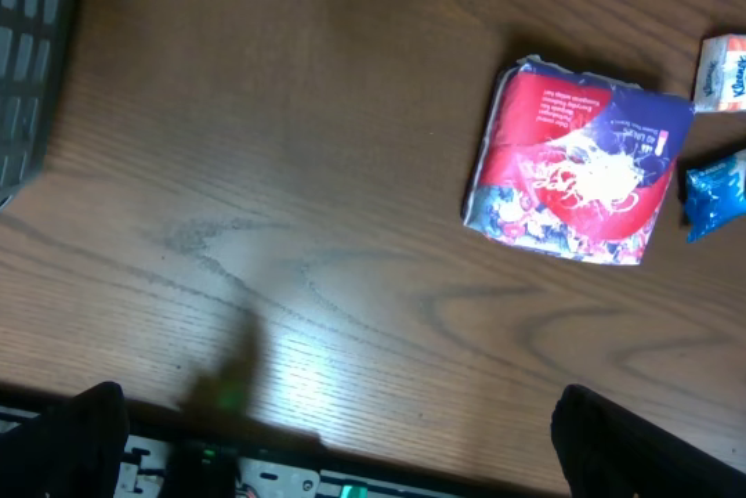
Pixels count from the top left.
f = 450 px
How far laterally do the gripper fingers have to travel to be aligned with the red packet?
(1) right by 16.6 cm
(2) left by 16.6 cm
1
would 50 cm of forward travel leave the gripper short of the red packet
(1) Yes
(2) No
2
